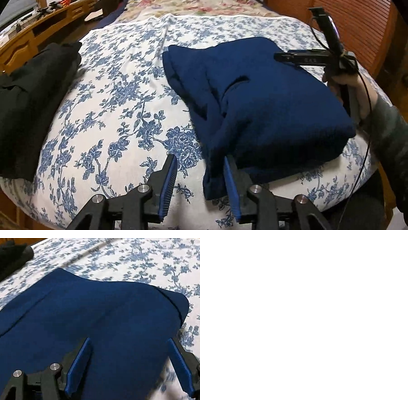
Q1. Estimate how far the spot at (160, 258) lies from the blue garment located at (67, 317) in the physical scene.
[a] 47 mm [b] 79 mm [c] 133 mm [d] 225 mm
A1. d

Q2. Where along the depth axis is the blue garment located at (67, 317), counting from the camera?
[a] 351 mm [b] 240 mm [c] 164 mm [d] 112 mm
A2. c

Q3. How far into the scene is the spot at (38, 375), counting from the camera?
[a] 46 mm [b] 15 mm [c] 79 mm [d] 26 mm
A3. c

